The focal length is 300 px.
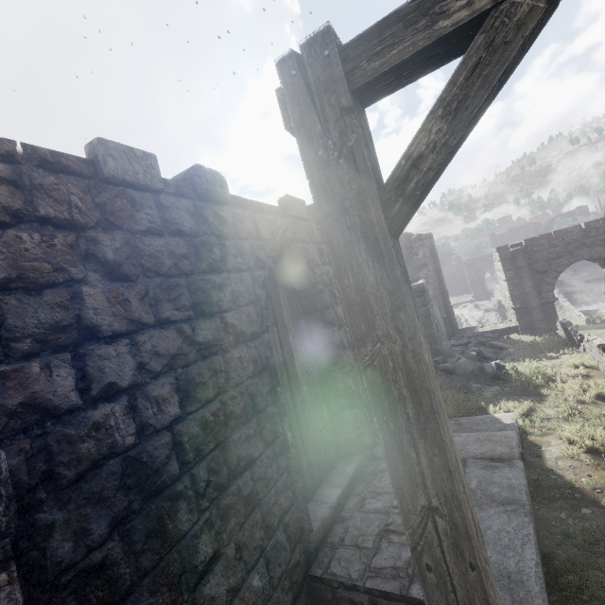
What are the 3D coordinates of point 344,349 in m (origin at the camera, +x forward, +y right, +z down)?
(5.77, 0.80, 0.89)

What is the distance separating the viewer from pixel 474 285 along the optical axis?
4644 centimetres

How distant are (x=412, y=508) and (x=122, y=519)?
6.29 ft

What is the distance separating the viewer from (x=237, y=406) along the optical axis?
3.21m

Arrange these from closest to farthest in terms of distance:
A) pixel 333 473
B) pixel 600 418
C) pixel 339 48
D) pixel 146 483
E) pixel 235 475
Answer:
pixel 339 48, pixel 146 483, pixel 235 475, pixel 333 473, pixel 600 418

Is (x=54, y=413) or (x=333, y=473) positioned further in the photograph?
(x=333, y=473)

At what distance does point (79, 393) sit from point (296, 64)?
229 centimetres

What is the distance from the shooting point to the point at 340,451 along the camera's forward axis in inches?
215

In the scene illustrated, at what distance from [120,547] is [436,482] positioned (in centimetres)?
208

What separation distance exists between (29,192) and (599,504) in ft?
24.1

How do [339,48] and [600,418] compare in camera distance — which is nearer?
[339,48]

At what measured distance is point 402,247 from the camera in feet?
73.0

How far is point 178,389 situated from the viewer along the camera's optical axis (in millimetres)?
2648

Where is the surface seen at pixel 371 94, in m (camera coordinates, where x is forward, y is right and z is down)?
(1.35, 0.31, -0.93)

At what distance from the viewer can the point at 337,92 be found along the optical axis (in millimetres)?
1280

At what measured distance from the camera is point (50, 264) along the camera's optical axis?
202cm

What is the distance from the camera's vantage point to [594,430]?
5699 millimetres

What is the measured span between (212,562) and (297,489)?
1.41 meters

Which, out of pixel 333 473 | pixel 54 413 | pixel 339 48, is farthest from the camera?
pixel 333 473

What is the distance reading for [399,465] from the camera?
1363 mm

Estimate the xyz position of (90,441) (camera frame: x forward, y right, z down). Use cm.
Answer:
(198, -139, 91)

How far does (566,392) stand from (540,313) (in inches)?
492

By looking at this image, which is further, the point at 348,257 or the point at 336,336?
the point at 336,336
